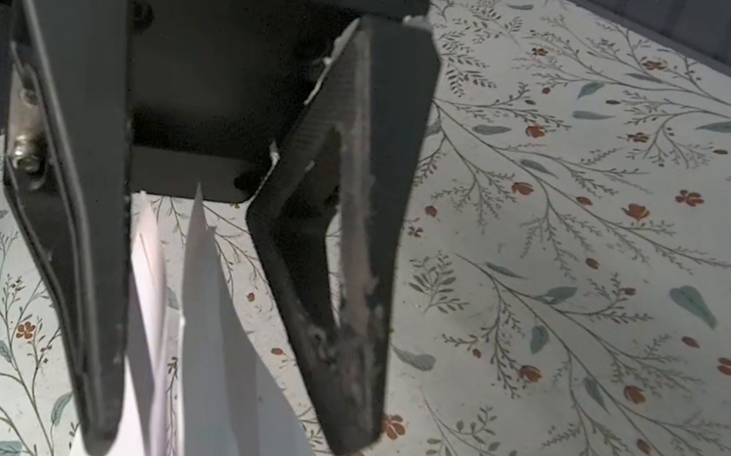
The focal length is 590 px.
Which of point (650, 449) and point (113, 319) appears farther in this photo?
point (650, 449)

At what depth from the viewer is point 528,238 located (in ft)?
1.648

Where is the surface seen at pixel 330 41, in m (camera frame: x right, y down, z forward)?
(-0.009, -0.040, 0.138)

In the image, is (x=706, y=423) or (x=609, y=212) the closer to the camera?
(x=706, y=423)

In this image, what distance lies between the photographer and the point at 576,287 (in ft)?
1.553

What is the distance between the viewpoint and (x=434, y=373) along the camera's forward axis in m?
0.417

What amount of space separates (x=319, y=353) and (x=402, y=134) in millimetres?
47

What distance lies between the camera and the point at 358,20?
0.438 feet

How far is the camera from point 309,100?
0.490ft

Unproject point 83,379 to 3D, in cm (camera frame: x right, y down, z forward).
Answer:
(-4.8, 2.5, 9.2)

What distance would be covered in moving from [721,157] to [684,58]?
14.0 cm

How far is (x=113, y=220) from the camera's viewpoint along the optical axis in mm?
92

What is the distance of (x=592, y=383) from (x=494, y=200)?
15.6 cm

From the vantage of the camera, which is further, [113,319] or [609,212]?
[609,212]

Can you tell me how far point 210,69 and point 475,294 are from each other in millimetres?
355

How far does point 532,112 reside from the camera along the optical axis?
614mm

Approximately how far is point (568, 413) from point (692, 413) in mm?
63

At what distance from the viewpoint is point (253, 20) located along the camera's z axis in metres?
0.125

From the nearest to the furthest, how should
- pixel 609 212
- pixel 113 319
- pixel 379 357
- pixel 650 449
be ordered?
pixel 113 319 < pixel 379 357 < pixel 650 449 < pixel 609 212

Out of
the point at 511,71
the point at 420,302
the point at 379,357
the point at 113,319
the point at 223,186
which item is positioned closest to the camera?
the point at 113,319

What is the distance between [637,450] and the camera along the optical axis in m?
0.395

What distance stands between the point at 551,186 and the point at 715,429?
19.6 cm

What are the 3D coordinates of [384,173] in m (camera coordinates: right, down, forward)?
(0.002, -0.010, 0.125)
